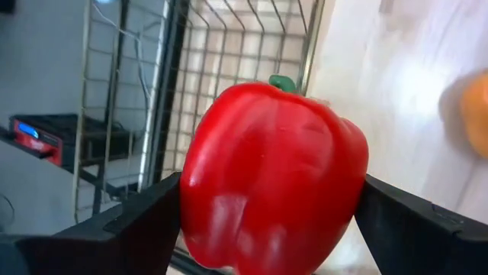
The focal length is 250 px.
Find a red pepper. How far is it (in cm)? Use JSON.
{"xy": [273, 179], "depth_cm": 8.4}
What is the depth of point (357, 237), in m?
0.276
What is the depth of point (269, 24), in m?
0.290
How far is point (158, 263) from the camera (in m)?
0.079
